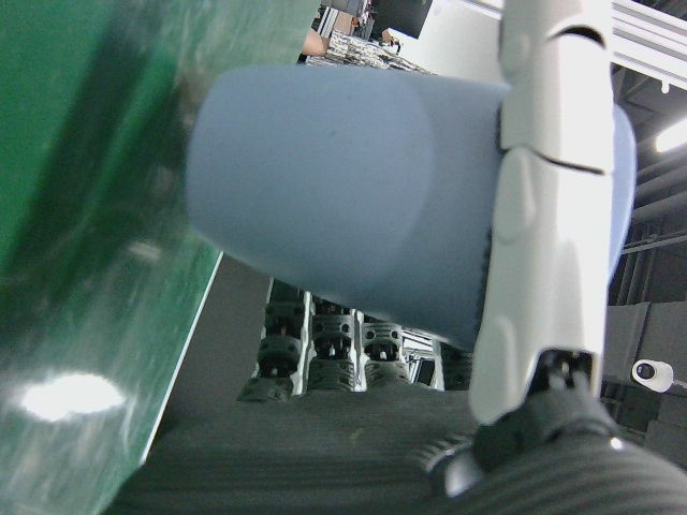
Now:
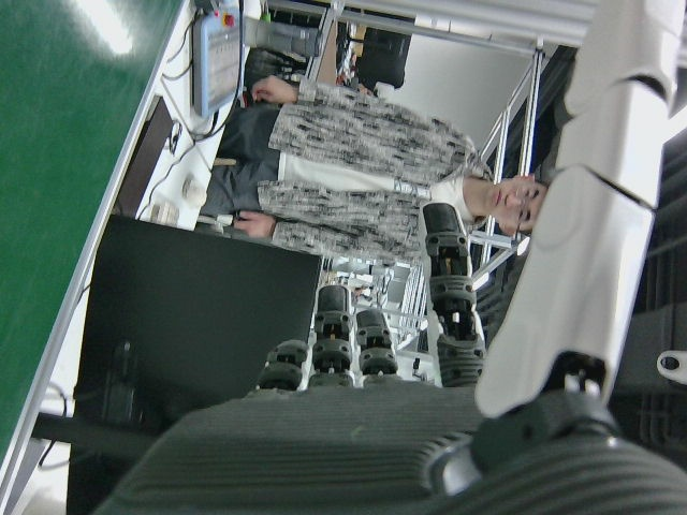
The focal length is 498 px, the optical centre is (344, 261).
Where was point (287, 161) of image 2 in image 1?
hidden
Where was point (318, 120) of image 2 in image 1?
hidden
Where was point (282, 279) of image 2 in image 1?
hidden
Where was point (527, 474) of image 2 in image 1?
on the gripper
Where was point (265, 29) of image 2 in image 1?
out of view
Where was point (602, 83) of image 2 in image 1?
moved
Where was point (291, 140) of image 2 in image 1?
hidden
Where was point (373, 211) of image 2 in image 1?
hidden
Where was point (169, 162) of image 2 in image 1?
hidden
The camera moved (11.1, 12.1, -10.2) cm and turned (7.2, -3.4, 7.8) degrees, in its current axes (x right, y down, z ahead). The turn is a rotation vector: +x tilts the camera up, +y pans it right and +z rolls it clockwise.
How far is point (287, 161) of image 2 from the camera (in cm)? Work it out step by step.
In image 1: hidden, so can't triangulate
Depth ≈ 147.7 cm
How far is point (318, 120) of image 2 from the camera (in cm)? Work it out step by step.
In image 1: hidden, so can't triangulate
Depth ≈ 149.2 cm
